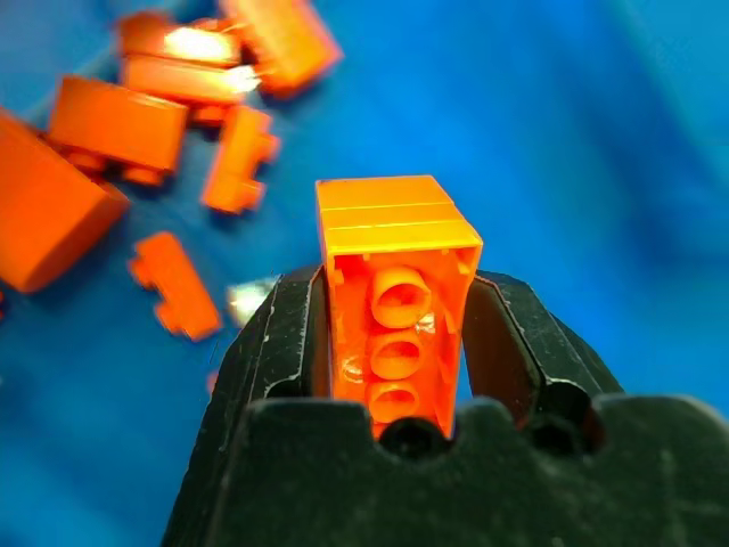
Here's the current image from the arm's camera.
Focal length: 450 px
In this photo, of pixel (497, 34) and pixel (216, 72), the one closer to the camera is pixel (216, 72).
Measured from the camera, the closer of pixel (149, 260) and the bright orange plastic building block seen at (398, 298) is the bright orange plastic building block seen at (398, 298).
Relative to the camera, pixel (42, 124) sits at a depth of 13.4cm.
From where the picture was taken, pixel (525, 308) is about 7.9cm away.
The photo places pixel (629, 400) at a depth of 6.1cm.
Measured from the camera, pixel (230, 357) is 6.9cm away.
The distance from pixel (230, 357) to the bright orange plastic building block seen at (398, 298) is 4.1cm.
